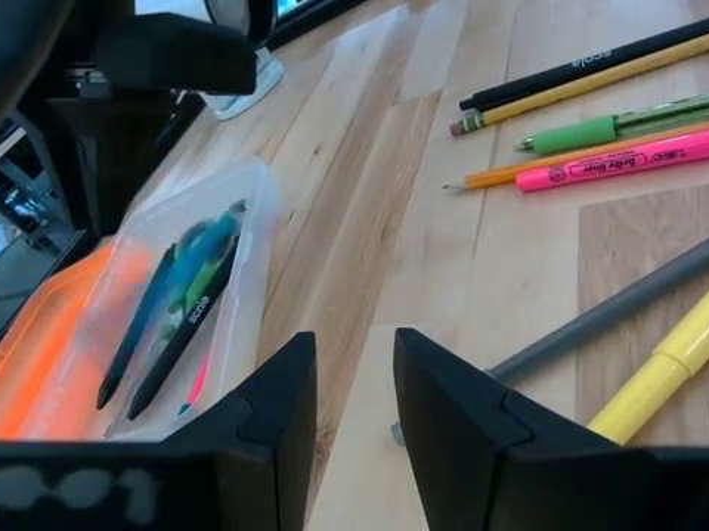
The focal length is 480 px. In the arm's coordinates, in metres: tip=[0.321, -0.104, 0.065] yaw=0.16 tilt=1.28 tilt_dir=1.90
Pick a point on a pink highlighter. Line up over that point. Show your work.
Pink highlighter: pixel (652, 155)
Spot straight below the gripper: (465, 492)
Gap right in the picture ≈ 0.107 m
Gap up in the picture ≈ 0.103 m
Picture right, in the arm's axes = (cos(yaw), sin(yaw)) = (cos(0.16), sin(0.16)) = (0.987, 0.159)
Picture up, in the arm's axes = (-sin(yaw), cos(yaw)) = (-0.159, 0.987)
Move = gap right × picture right + gap up × picture up = 0.107 × (0.987, 0.159) + 0.103 × (-0.159, 0.987) = (0.089, 0.119) m
Goal = tip + move = (0.321, -0.104) + (0.089, 0.119) = (0.410, 0.015) m
Length of the move = √(0.089² + 0.119²) = 0.149 m
Lined up before moving (within 0.02 m)? 0.149 ≥ 0.02, so no
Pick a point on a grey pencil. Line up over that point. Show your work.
Grey pencil: pixel (644, 295)
Spot straight below the gripper: (465, 492)
Gap right in the picture ≈ 0.075 m
Gap up in the picture ≈ 0.045 m
Picture right, in the arm's axes = (cos(yaw), sin(yaw)) = (cos(0.16), sin(0.16)) = (0.987, 0.159)
Picture up, in the arm's axes = (-sin(yaw), cos(yaw)) = (-0.159, 0.987)
Move = gap right × picture right + gap up × picture up = 0.075 × (0.987, 0.159) + 0.045 × (-0.159, 0.987) = (0.067, 0.056) m
Goal = tip + move = (0.321, -0.104) + (0.067, 0.056) = (0.388, -0.048) m
Length of the move = √(0.067² + 0.056²) = 0.087 m
Lined up before moving (within 0.02 m)? 0.087 ≥ 0.02, so no
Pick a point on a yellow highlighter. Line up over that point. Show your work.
Yellow highlighter: pixel (687, 347)
Spot straight below the gripper: (465, 492)
Gap right in the picture ≈ 0.074 m
Gap up in the picture ≈ 0.018 m
Picture right, in the arm's axes = (cos(yaw), sin(yaw)) = (cos(0.16), sin(0.16)) = (0.987, 0.159)
Picture up, in the arm's axes = (-sin(yaw), cos(yaw)) = (-0.159, 0.987)
Move = gap right × picture right + gap up × picture up = 0.074 × (0.987, 0.159) + 0.018 × (-0.159, 0.987) = (0.070, 0.030) m
Goal = tip + move = (0.321, -0.104) + (0.070, 0.030) = (0.391, -0.074) m
Length of the move = √(0.070² + 0.030²) = 0.076 m
Lined up before moving (within 0.02 m)? 0.076 ≥ 0.02, so no
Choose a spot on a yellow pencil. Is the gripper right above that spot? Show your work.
Yellow pencil: pixel (607, 77)
Spot straight below the gripper: (465, 492)
Gap right in the picture ≈ 0.123 m
Gap up in the picture ≈ 0.177 m
Picture right, in the arm's axes = (cos(yaw), sin(yaw)) = (cos(0.16), sin(0.16)) = (0.987, 0.159)
Picture up, in the arm's axes = (-sin(yaw), cos(yaw)) = (-0.159, 0.987)
Move = gap right × picture right + gap up × picture up = 0.123 × (0.987, 0.159) + 0.177 × (-0.159, 0.987) = (0.093, 0.194) m
Goal = tip + move = (0.321, -0.104) + (0.093, 0.194) = (0.414, 0.090) m
Length of the move = √(0.093² + 0.194²) = 0.215 m
Lined up (within 0.02 m)? 0.215 ≥ 0.02, so no
